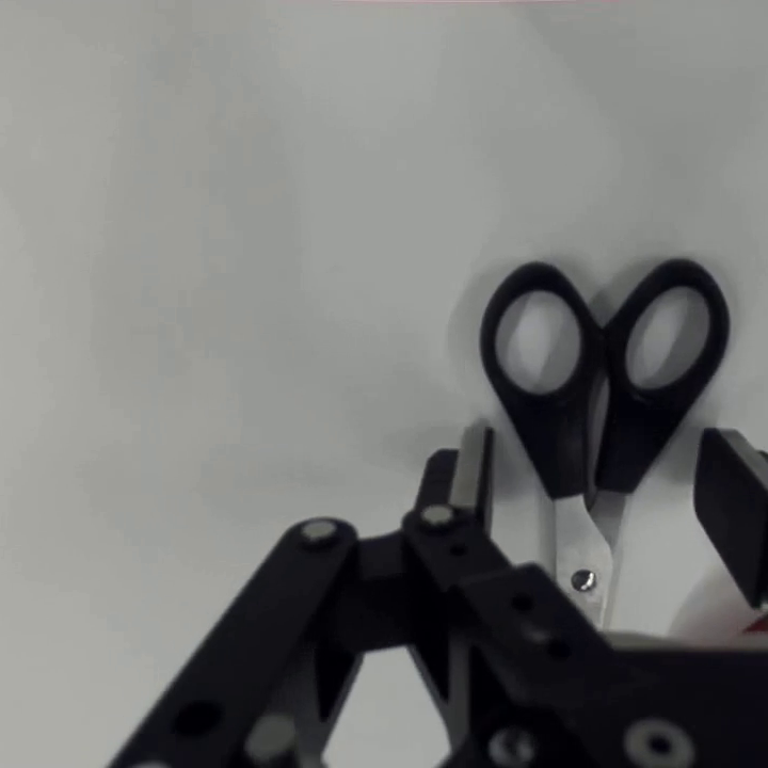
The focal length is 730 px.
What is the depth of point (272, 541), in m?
0.169
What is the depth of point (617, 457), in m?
0.161
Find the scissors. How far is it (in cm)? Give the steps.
Location: (553, 417)
Edges: (486, 374), (661, 451)
Size in pixels = √((661 − 486)² + (451 − 374)²) = 191 px
Actual size ≈ 4.3 cm
Distance = focal length × actual size / size in pixels = 730 × 4.3 / 191 = 16.4 cm
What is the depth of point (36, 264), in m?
0.142
